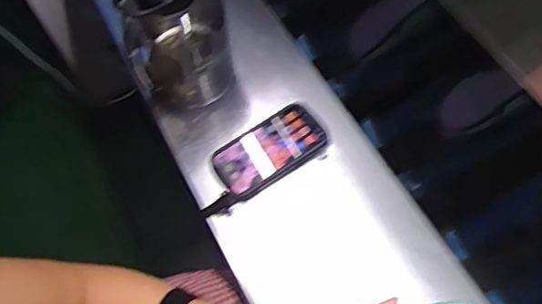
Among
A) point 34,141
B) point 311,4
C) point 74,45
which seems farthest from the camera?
point 34,141

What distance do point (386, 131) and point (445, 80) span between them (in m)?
0.117

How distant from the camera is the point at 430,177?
73.9cm

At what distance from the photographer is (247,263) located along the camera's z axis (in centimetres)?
67.9

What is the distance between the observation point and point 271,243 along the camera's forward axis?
683 millimetres

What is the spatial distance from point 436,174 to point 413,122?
8.4 cm

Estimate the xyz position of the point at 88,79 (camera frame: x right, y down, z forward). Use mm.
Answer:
(-521, -206, 1473)

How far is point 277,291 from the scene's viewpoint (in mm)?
671

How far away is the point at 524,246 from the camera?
2.235 ft

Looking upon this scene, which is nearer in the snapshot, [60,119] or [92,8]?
[92,8]

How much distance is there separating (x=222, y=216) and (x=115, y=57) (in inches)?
33.65

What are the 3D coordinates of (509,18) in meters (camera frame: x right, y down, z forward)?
(0.339, -0.189, 0.735)

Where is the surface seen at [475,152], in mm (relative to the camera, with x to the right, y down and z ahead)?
(289, 0, 731)

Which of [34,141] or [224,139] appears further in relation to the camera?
[34,141]

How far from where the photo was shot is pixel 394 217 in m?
0.658

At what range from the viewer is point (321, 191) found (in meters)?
0.687

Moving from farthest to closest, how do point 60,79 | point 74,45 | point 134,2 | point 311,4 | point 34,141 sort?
1. point 34,141
2. point 60,79
3. point 74,45
4. point 311,4
5. point 134,2

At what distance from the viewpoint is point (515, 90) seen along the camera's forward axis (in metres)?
0.726

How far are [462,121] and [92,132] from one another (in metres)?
1.234

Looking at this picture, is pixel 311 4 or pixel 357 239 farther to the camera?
pixel 311 4

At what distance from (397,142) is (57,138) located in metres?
1.299

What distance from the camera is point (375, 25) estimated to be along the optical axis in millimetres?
830

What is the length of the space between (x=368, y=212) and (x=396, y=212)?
0.034 meters
